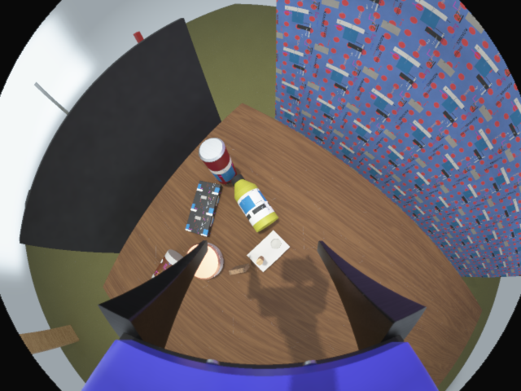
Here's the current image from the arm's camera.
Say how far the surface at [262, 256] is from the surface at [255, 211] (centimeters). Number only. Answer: 9.7
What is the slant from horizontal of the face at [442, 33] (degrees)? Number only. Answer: 90
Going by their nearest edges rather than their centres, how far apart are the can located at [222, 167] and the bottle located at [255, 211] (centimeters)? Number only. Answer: 0.8
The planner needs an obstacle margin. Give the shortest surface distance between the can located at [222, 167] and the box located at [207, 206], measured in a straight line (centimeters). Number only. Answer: 0.6
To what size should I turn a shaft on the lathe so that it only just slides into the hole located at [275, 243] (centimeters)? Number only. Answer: 2.3
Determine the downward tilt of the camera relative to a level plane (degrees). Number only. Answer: 74
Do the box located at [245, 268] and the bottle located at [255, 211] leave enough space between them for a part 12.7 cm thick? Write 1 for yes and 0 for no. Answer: 0
